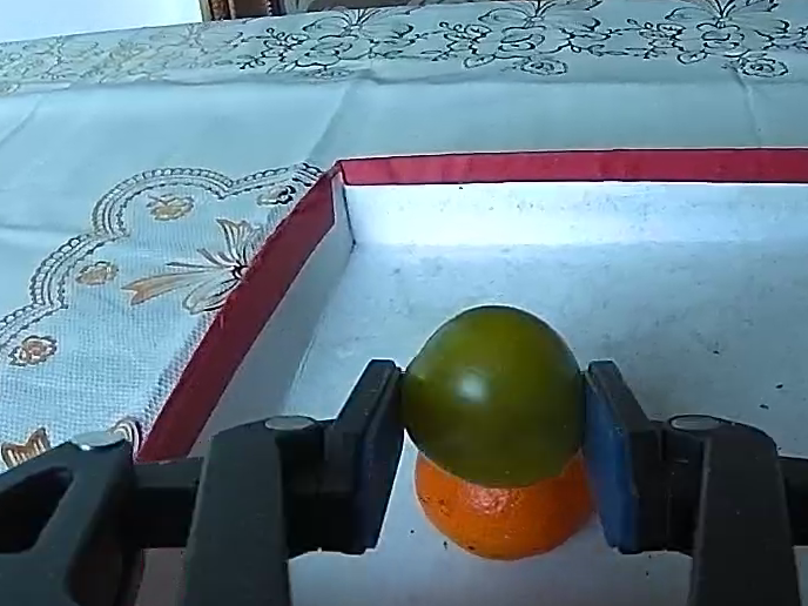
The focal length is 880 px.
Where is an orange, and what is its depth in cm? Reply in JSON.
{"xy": [490, 520], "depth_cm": 18.3}
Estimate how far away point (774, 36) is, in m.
0.51
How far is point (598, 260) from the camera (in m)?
0.31
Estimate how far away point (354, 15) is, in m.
0.60
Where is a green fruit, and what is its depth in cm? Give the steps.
Location: (490, 394)
Opposite edges: (492, 305), (492, 485)
Span in pixels = 485 - 305 = 180 px
True span ≈ 3.1 cm
Depth = focal length × true span / span in pixels = 880 × 3.1 / 180 = 15.2 cm
